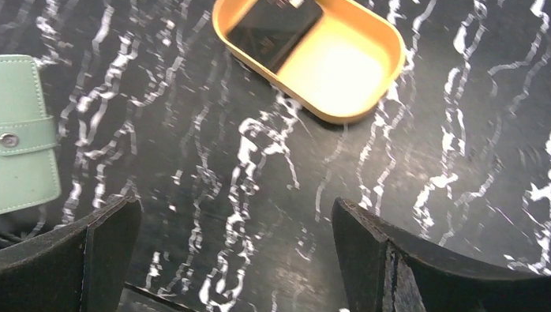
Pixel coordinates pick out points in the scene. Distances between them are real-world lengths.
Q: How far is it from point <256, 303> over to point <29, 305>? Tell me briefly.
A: roughly 304 millimetres
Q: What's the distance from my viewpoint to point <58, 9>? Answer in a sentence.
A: I'd estimate 439 millimetres.
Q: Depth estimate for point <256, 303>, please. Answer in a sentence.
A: I'd estimate 347 millimetres.
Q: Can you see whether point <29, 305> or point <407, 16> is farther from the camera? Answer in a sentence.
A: The more distant is point <407, 16>.
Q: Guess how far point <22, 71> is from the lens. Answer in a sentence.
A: It's about 220 millimetres away.
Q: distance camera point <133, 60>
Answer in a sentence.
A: The depth is 410 millimetres.
